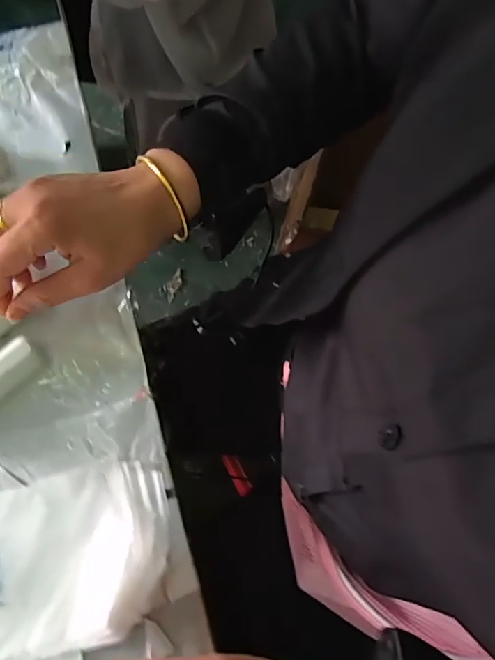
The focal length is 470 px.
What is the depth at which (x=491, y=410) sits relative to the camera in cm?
17.6

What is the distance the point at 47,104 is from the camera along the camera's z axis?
0.446 meters

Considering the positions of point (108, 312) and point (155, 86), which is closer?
point (108, 312)

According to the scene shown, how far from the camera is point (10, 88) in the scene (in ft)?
1.465

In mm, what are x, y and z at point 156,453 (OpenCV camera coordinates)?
(-75, 100, 372)

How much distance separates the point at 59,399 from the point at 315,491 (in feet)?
0.697

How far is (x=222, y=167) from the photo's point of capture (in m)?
0.329

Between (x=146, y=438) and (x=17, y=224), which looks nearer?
(x=17, y=224)

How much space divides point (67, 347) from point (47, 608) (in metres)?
0.197

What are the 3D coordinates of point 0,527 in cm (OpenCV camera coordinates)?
(-19.0, 15.1, 33.9)

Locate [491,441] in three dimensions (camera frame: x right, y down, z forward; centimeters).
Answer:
(8.4, 3.9, 17.4)

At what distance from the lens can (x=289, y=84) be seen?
31.8cm

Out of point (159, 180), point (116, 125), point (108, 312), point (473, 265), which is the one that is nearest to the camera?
point (473, 265)

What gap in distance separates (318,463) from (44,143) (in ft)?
1.238

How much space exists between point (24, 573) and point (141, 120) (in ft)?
2.803

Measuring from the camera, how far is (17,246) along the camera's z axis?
10.66 inches

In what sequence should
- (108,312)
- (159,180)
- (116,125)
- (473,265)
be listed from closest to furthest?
(473,265), (159,180), (108,312), (116,125)

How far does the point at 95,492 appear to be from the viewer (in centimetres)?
35.0

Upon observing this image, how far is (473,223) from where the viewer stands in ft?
0.585

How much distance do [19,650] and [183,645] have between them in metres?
0.117

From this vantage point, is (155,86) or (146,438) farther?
(155,86)

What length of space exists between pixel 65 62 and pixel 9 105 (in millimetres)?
76

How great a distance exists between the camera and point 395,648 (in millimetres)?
309
